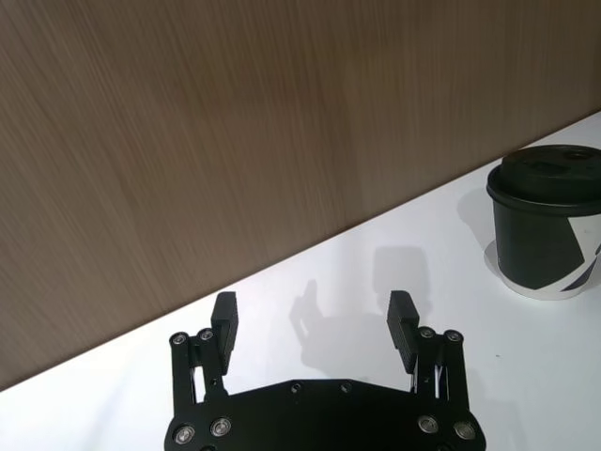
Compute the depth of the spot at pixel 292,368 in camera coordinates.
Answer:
11.4in
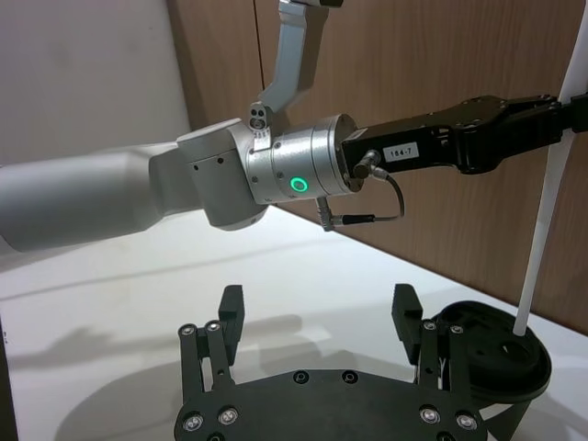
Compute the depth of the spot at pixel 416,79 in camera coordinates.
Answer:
17.5in
